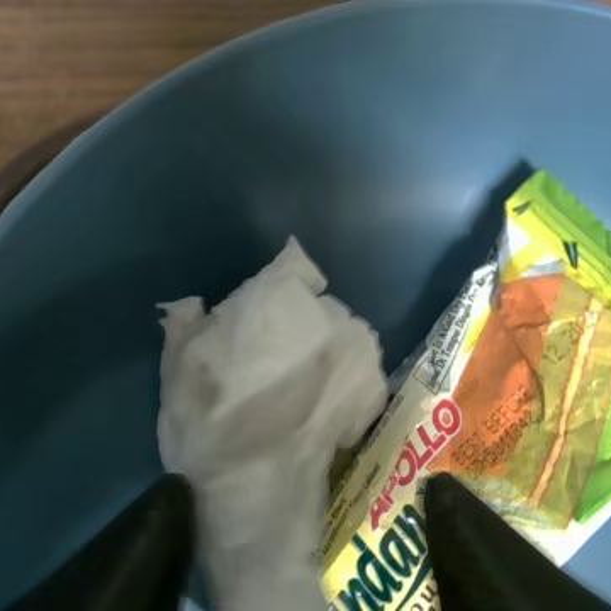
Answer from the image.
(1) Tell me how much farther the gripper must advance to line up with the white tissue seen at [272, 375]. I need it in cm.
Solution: 1.2 cm
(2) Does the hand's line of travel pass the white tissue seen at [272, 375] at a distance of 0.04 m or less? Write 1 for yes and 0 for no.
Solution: 1
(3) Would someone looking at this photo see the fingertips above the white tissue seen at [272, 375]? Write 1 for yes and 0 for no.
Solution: 0
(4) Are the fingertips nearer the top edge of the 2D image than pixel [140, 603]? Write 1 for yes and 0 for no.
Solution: 1
